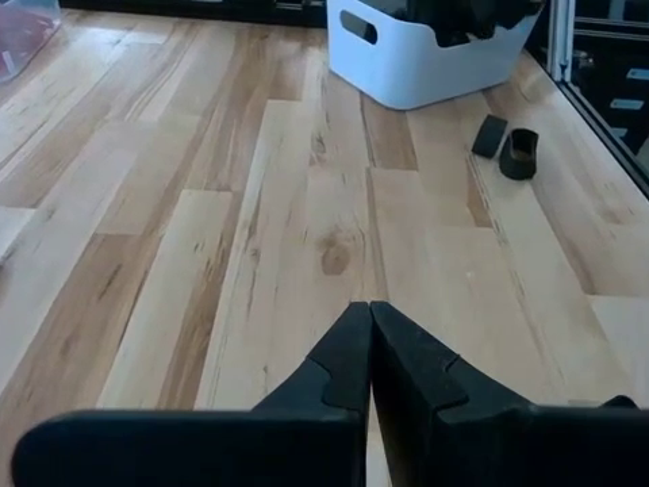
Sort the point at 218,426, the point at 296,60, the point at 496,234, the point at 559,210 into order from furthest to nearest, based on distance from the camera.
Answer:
the point at 296,60 > the point at 559,210 > the point at 496,234 > the point at 218,426

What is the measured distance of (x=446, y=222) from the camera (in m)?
0.31

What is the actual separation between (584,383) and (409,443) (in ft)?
0.65

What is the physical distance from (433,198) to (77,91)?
336 mm

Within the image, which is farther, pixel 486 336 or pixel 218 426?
pixel 486 336

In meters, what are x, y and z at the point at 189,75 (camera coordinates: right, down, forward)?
(-0.135, -0.169, 0.442)

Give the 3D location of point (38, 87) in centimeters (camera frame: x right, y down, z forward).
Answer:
(-26.2, -14.3, 40.4)

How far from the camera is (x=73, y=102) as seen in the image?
15.39 inches

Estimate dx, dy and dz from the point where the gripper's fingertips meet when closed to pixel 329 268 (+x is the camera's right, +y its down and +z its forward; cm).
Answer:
(-0.9, -0.5, 15.9)

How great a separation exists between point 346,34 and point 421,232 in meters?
0.23

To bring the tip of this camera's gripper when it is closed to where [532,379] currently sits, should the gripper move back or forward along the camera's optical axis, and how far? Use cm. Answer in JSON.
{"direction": "forward", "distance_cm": 11.2}

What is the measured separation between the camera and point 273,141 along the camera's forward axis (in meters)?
0.37

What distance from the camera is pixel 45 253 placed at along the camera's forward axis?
0.26 metres

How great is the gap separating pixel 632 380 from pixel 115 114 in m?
0.42

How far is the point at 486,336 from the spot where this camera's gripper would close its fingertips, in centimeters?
15.4

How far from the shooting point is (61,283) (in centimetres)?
24.7

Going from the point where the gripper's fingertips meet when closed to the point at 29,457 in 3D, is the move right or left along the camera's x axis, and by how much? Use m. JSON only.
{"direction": "left", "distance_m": 0.036}

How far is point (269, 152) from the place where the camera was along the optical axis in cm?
35.4

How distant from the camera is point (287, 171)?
337mm

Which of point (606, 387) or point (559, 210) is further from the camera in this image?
point (559, 210)

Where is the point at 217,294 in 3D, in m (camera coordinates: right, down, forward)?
(-0.061, 0.029, 0.249)

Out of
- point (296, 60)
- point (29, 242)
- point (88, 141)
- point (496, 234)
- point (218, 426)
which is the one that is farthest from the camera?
point (296, 60)

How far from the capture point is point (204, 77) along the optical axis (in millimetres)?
442

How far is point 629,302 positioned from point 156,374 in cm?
27.5

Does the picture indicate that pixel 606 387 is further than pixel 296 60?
No

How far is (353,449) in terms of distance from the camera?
0.04 meters

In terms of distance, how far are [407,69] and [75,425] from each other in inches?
15.66
